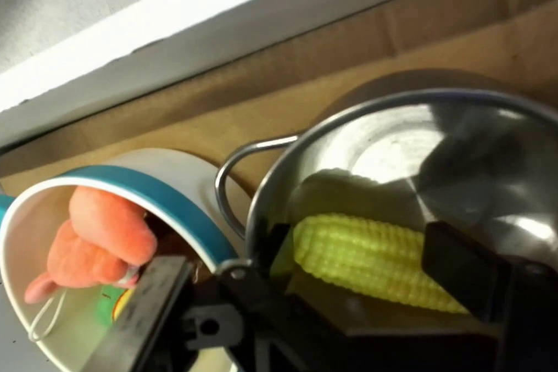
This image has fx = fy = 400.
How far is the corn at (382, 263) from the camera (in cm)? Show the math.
Physical size: about 3.0 cm
Edge pixels: (375, 298), (391, 225)
Size in the image = sqrt((391 - 375)^2 + (298 - 225)^2) = 75 px
Depth = focal length * physical size / size in the image = 400 * 3.0 / 75 = 16.0 cm
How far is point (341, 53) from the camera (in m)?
0.162
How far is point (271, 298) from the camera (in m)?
0.100
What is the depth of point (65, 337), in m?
0.216
